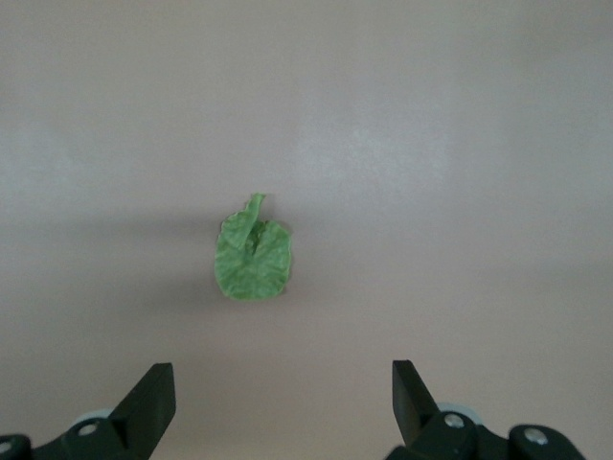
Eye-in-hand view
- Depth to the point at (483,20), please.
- Close to 46.8 cm.
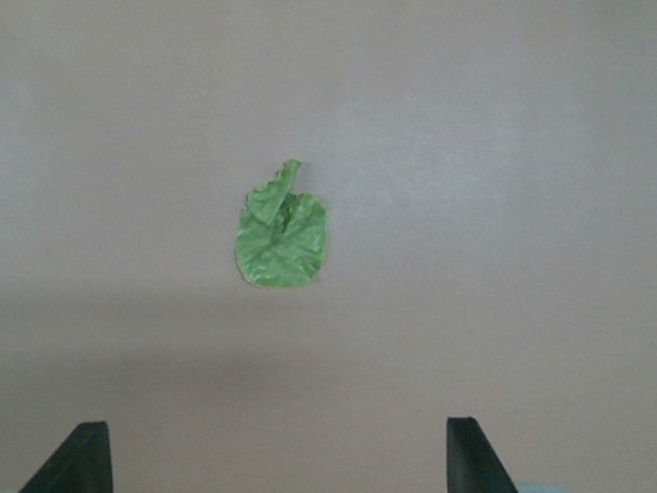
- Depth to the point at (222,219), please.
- Close to 63.5 cm.
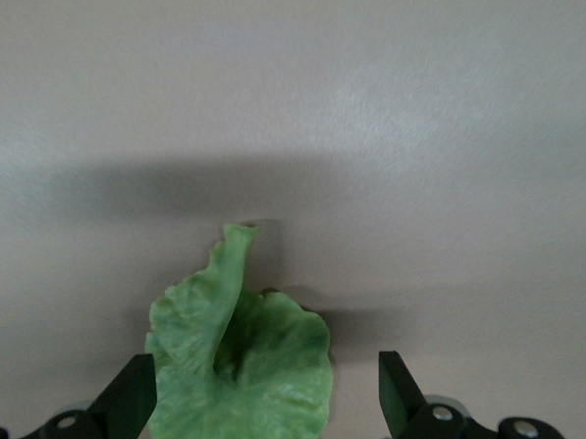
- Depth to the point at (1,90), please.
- Close to 18.2 cm.
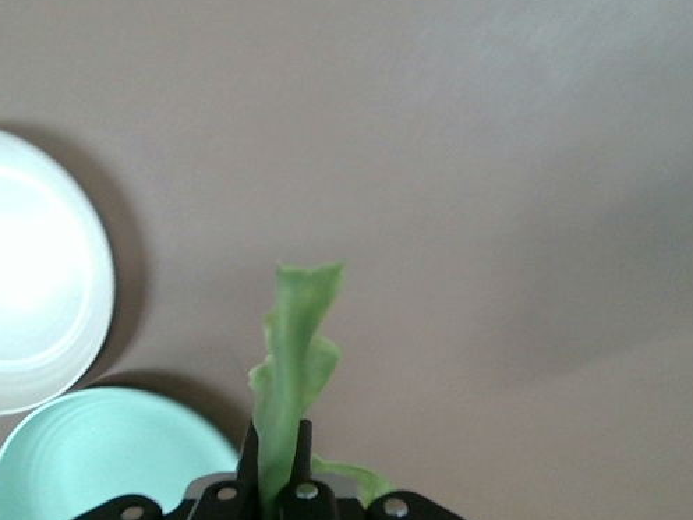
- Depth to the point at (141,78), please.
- Close to 34.0 cm.
